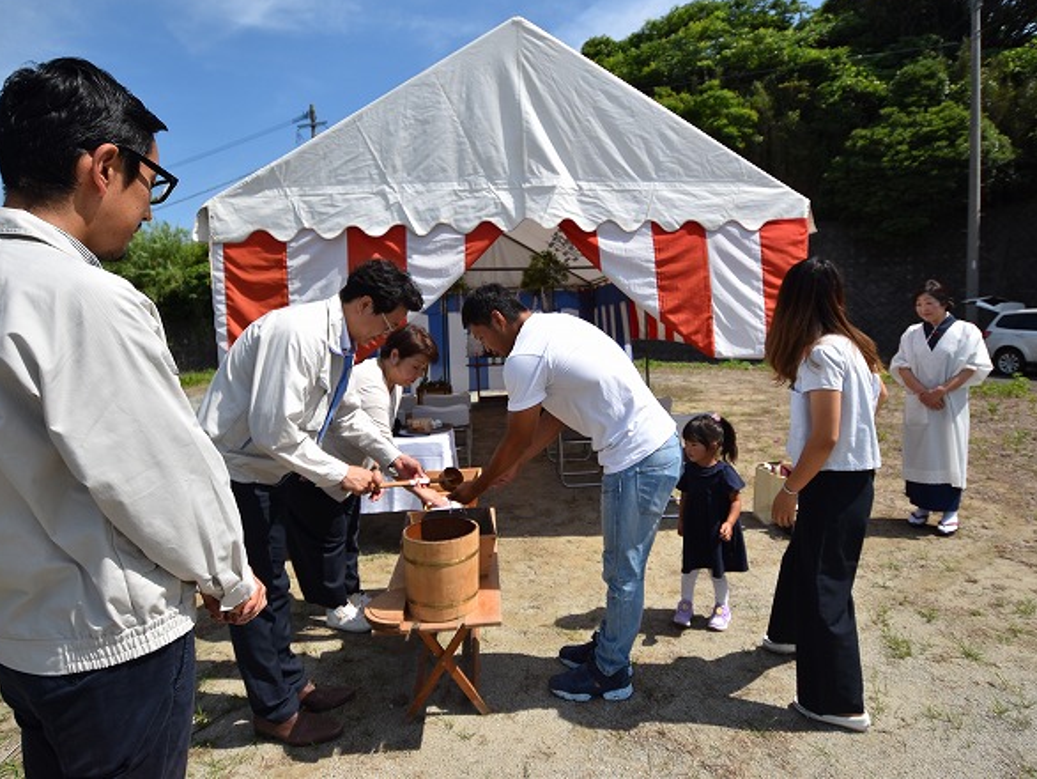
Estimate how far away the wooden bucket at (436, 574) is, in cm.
236.7
